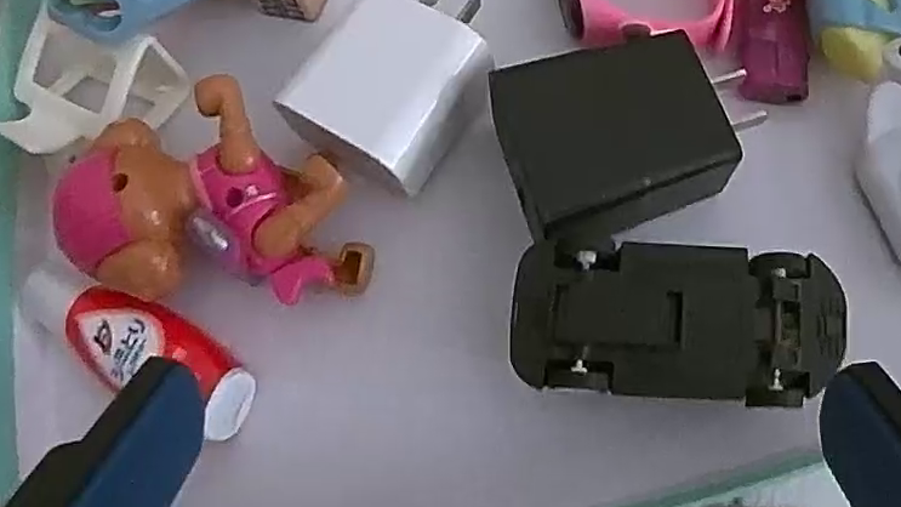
**Question:** If the black toy car were pushed to the right in the image, would it end up nearer the photo's centre?
**Answer:** No.

**Question:** Would the test x > width / 2 evaluate to true for the black toy car?
**Answer:** Yes.

